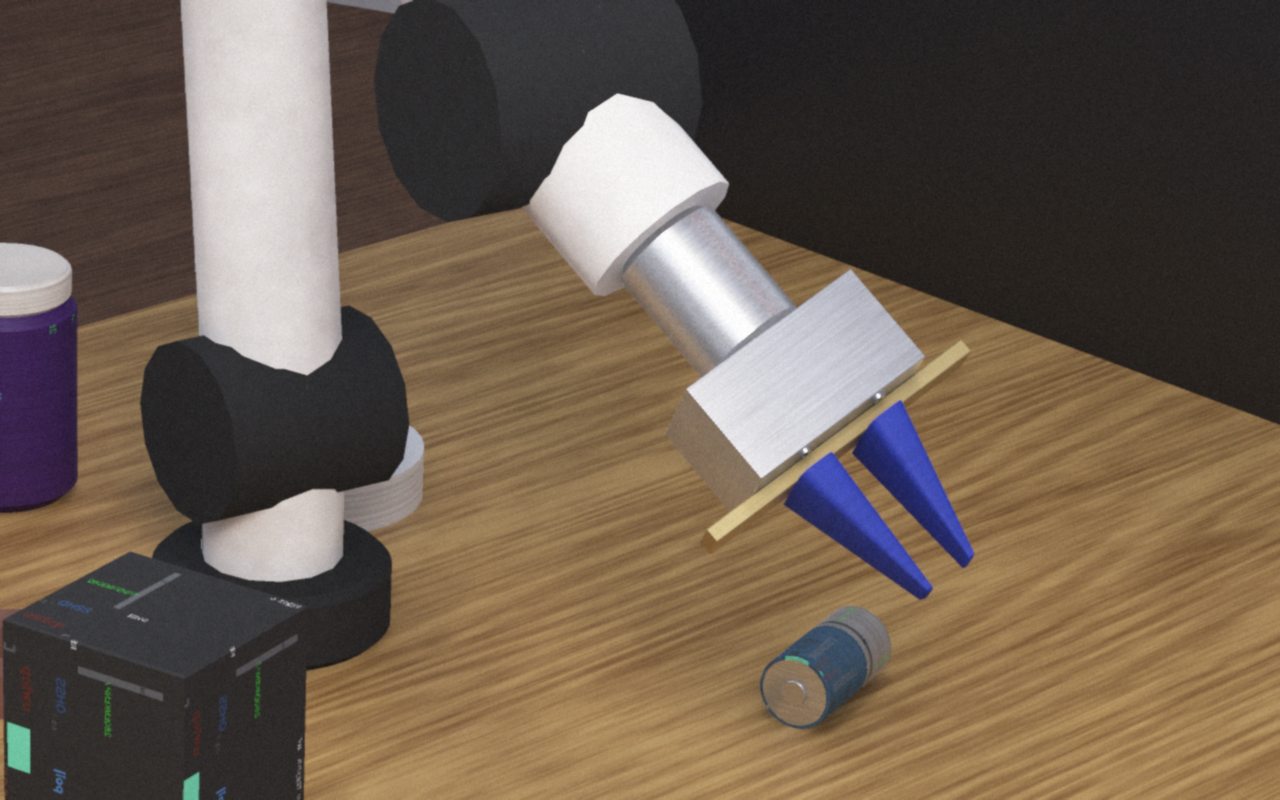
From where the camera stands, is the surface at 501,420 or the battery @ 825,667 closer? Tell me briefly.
Looks like the battery @ 825,667.
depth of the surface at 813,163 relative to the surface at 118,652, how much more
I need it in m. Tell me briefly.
Around 0.94 m deeper.
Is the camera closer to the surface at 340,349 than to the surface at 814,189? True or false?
true
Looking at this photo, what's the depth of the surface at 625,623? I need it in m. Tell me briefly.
About 1.88 m from the camera.
